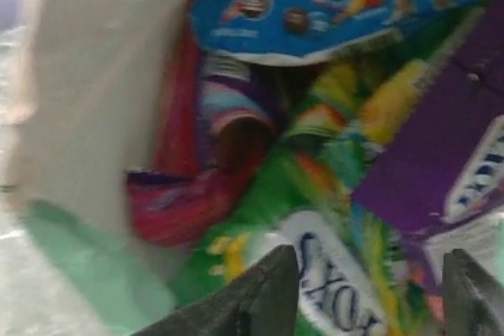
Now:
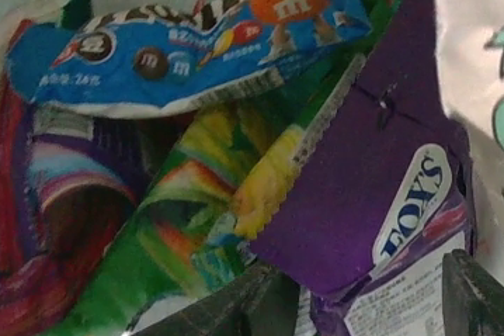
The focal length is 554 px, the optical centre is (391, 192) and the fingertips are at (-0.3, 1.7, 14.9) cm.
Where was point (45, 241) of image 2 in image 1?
[215, 158]
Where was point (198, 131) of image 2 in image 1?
[329, 79]
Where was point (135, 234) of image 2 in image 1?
[279, 158]
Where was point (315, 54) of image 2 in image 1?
[432, 16]
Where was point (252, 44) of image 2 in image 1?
[379, 6]
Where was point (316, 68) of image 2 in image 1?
[432, 28]
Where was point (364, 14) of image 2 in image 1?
out of view
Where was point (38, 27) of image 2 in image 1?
out of view
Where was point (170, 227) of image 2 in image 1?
[305, 155]
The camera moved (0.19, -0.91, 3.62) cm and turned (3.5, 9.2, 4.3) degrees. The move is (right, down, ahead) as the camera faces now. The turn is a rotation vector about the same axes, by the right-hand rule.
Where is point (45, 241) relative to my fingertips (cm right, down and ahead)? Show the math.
Same point in image 1: (215, 158)
Lens distortion: small
With the camera's turn undone = (215, 158) rotated by (-3.5, -9.2, -4.3) degrees = (110, 208)
Parallax in x = 110 - 45 = 65 px
Pixels from centre = 110 - 391 = -281 px
Depth = (focal length * move right - pixels from centre * move ahead) / parallax = (554 * 0.19 - (-281) * 3.62) / 65 = (105.26 - (-1017.22)) / 65 = 1122.48 / 65 = 17.3 cm
Right of the camera ~ -11.0 cm
Down from the camera ~ 1.5 cm
From the fingertips = (right, down, depth) - fingertips = (-11.0, 1.5, 17.3) - (-0.3, 1.7, 14.9) = (-10.7, -0.2, 2.4) cm
Between the fingers? no
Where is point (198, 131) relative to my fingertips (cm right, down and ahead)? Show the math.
Same point in image 1: (329, 79)
Lens distortion: small
With the camera's turn undone = (329, 79) rotated by (-3.5, -9.2, -4.3) degrees = (230, 119)
Parallax in x = 230 - 198 = 32 px
Pixels from centre = 230 - 391 = -161 px
Depth = (focal length * move right - pixels from centre * move ahead) / parallax = (554 * 0.19 - (-161) * 3.62) / 32 = (105.26 - (-582.82)) / 32 = 688.08 / 32 = 21.5 cm
Right of the camera = (x - centre x) * depth / focal length = (198 - 391) * 21.5 / 554 = -7.5 cm
Down from the camera = (y - centre y) * depth / focal length = (131 - 192) * 21.5 / 554 = -2.4 cm
From the fingertips = (right, down, depth) - fingertips = (-7.5, -2.4, 21.5) - (-0.3, 1.7, 14.9) = (-7.2, -4.1, 6.6) cm
Between the fingers? no
